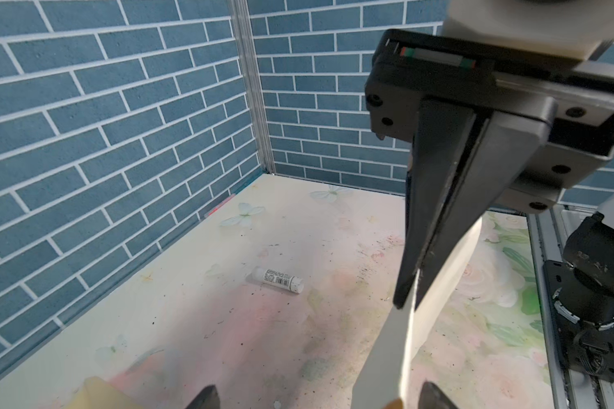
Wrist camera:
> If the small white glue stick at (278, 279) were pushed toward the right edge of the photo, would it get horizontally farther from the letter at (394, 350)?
No
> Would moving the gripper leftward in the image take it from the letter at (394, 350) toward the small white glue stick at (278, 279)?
Yes
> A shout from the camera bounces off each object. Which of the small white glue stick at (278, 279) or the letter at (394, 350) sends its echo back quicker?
The letter
